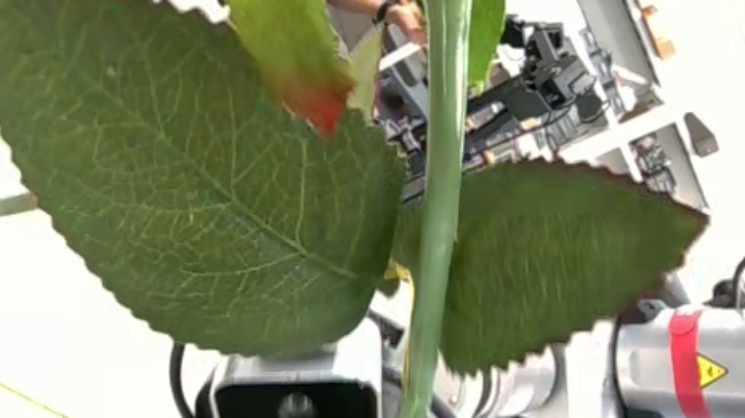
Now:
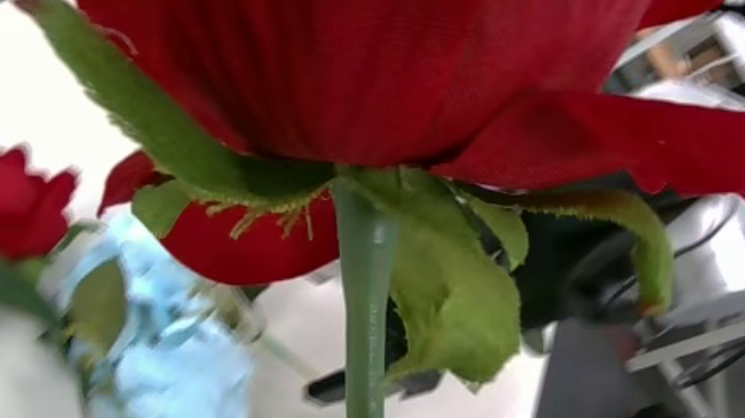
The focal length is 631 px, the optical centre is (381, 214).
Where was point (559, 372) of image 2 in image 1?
hidden
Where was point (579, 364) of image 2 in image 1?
hidden
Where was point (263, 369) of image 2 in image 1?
out of view
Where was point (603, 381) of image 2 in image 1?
hidden
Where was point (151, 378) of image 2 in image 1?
out of view
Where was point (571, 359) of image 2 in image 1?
hidden
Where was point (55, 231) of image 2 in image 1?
out of view
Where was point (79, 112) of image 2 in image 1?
out of view
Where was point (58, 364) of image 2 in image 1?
out of view
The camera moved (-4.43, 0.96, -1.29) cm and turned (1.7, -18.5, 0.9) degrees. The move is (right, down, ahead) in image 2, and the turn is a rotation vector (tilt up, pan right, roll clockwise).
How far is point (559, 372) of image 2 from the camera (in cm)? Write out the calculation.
In image 1: hidden, so can't triangulate
Depth by eye ≈ 232.0 cm
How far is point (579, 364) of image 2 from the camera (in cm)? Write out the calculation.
In image 1: hidden, so can't triangulate
Depth by eye ≈ 246.6 cm
